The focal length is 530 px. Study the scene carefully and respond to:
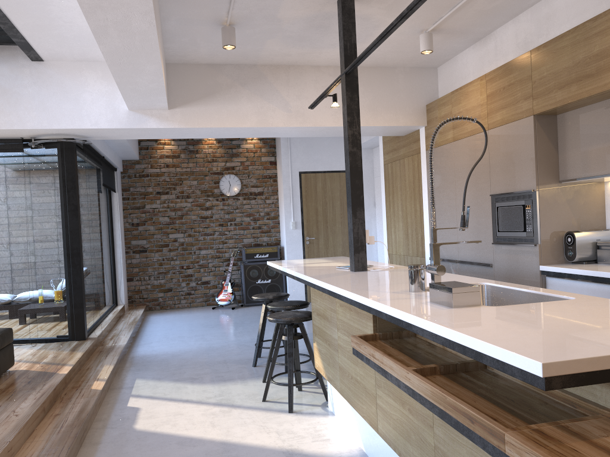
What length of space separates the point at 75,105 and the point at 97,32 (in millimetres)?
2049

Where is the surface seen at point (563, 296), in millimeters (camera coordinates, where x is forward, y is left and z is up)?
(2218, -1084, -252)

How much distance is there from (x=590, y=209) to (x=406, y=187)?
242cm

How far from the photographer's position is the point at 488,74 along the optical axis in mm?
4466

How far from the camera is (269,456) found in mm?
2895

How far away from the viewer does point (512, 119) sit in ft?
13.7

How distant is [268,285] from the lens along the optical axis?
8530 mm

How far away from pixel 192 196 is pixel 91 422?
5447mm

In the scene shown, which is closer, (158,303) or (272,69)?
(272,69)

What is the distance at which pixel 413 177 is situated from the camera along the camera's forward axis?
6.03 meters

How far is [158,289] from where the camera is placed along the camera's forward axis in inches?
335

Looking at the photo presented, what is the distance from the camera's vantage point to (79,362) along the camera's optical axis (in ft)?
15.0

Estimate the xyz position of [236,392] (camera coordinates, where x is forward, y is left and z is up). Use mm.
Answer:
(4060, 529, -1199)

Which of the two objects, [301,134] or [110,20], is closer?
[110,20]

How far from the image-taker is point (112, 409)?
381 cm

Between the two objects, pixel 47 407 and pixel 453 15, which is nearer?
pixel 47 407

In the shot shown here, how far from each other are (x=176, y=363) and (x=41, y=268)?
1745 mm

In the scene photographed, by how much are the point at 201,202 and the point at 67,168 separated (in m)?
3.41

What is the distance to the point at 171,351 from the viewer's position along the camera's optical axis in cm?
556

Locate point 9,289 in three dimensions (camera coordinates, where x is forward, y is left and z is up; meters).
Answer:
(5.44, 3.04, -0.54)

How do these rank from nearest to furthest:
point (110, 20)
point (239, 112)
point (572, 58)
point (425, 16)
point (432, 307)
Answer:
1. point (432, 307)
2. point (110, 20)
3. point (572, 58)
4. point (425, 16)
5. point (239, 112)

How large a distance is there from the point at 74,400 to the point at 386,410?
248 centimetres

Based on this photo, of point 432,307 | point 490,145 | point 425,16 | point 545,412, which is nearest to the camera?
point 545,412
